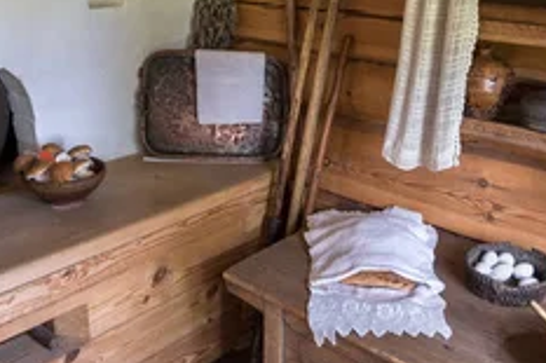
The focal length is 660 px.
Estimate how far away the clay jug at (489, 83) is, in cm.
144.8
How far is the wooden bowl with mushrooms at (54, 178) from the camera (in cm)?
164.7
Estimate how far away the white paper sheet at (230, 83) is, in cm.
194.0
